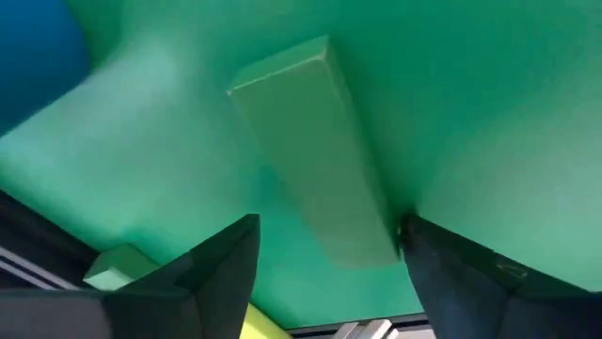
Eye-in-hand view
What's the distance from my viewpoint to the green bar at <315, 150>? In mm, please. 78 mm
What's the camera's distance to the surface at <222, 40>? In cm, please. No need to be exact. 7 cm
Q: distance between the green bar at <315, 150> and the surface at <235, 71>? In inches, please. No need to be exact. 1 in
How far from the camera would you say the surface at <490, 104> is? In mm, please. 74 mm
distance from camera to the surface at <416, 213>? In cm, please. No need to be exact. 10 cm
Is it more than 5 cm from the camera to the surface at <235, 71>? yes
